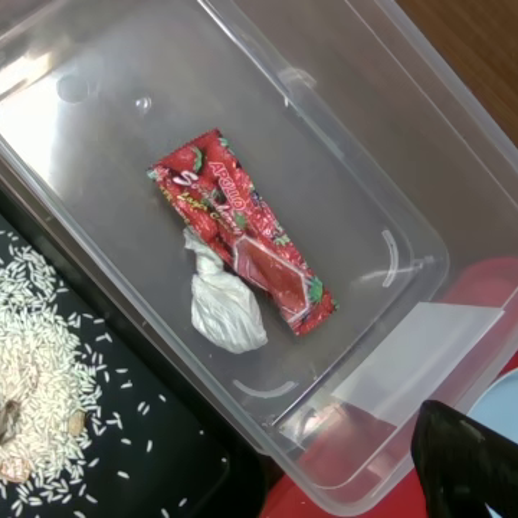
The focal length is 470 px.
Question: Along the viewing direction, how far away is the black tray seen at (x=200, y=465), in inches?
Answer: 10.9

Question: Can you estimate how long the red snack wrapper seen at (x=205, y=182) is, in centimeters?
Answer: 13.5

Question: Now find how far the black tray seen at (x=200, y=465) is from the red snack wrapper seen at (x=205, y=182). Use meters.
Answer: 0.169

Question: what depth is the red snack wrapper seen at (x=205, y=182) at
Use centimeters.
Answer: 28.0

